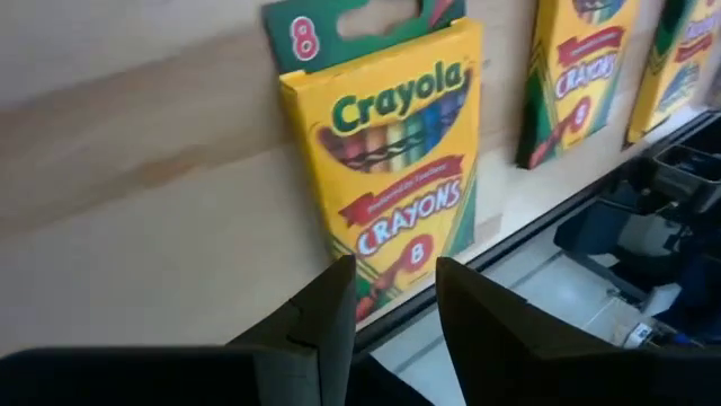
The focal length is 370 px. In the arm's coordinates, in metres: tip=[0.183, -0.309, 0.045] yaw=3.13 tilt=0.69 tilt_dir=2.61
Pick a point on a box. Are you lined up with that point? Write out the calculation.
Box: at (388, 169)
Going straight down, the gripper lands at: (354, 228)
Gap right in the image: about 0.015 m
Gap up in the image: about 0.017 m
Image right, in the arm's axes = (cos(yaw), sin(yaw)) = (cos(3.13), sin(3.13)) = (-1.000, 0.012)
Image up, in the arm's axes = (-sin(yaw), cos(yaw)) = (-0.012, -1.000)
Move = gap right * image right + gap up * image up = 0.015 * (-1.000, 0.012) + 0.017 * (-0.012, -1.000) = (-0.015, -0.017) m
Goal = tip + move = (0.183, -0.309) + (-0.015, -0.017) = (0.168, -0.326) m
Distance to move = sqrt((-0.015)^2 + (-0.017)^2) = 0.023 m
Lined up (within 0.02 m)? 0.023 >= 0.02, so no
